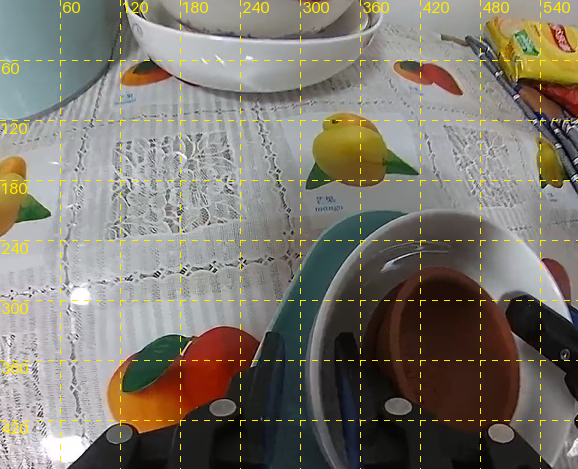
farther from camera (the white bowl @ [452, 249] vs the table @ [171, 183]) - the table
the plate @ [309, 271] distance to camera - 124 millimetres
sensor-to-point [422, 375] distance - 111 millimetres
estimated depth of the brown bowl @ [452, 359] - 116 millimetres
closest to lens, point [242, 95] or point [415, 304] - point [415, 304]
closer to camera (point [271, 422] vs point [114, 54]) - point [271, 422]
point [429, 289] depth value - 118 millimetres
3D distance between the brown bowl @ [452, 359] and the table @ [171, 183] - 172 millimetres
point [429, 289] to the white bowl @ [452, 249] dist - 24 millimetres
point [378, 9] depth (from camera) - 216 millimetres
